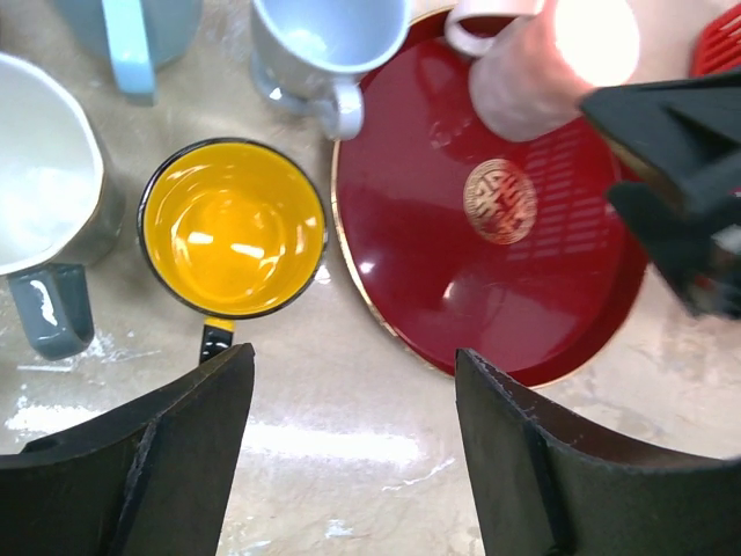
Sorting the light blue mug seen at (x=140, y=35) and the pale mug seen at (x=60, y=205) by pixel row counted from the top, largest first, which ends up first in the list: the pale mug seen at (x=60, y=205) or the light blue mug seen at (x=140, y=35)?
1. the pale mug
2. the light blue mug
1
If this photo were printed mirror-reversed across a two-page spread, which page would the yellow mug seen at (x=233, y=222) be on, left or right?
1. left
2. right
2
To increase the gap between the pale mug seen at (x=60, y=205) and the yellow mug seen at (x=233, y=222) by moving only the pale mug seen at (x=60, y=205), do I sweep it right or left in the image?
1. left
2. right
1
